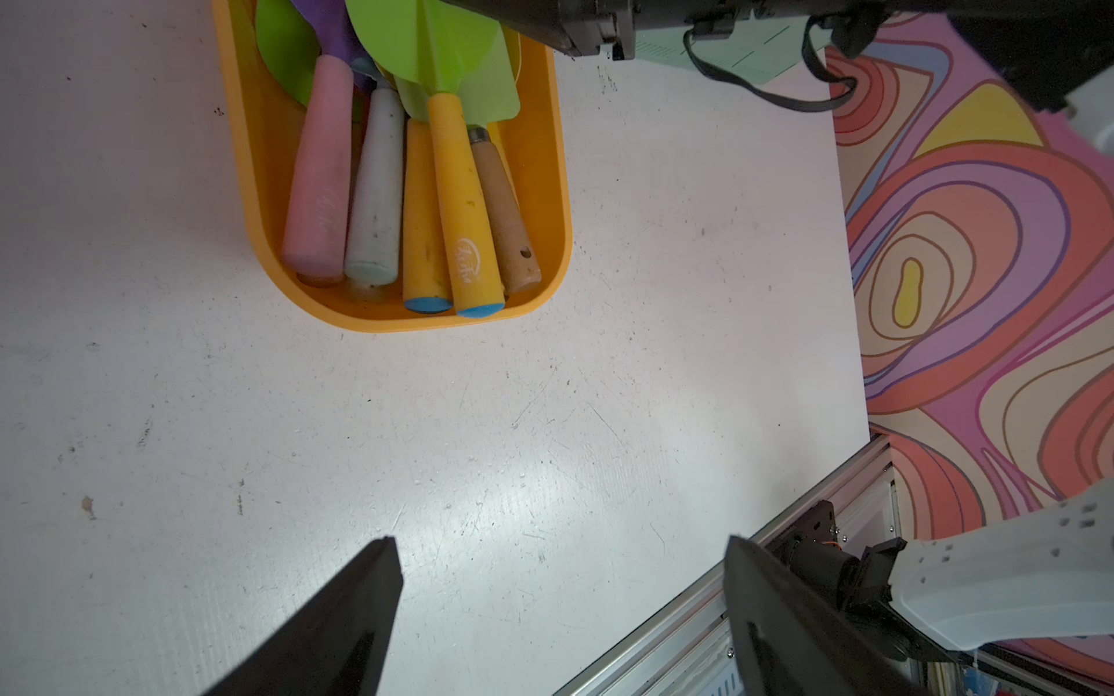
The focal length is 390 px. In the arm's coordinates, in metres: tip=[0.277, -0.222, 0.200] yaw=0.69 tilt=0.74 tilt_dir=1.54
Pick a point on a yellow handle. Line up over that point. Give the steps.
Yellow handle: pixel (470, 247)
Where the gripper would land: (410, 441)
Gap right in the image ≈ 0.012 m
Gap up in the image ≈ 0.101 m
Image right, in the arm's axes = (cos(yaw), sin(yaw)) = (cos(0.69), sin(0.69)) = (0.771, 0.637)
Image up, in the arm's axes = (-sin(yaw), cos(yaw)) = (-0.637, 0.771)
Move = gap right · image right + gap up · image up = 0.012 · (0.771, 0.637) + 0.101 · (-0.637, 0.771) = (-0.055, 0.086) m
Goal = tip + move = (0.277, -0.222) + (-0.055, 0.086) = (0.222, -0.136) m
Length of the move = √((-0.055)² + 0.086²) = 0.102 m
Lined up before the move (within 0.02 m)? 0.102 ≥ 0.02, so no
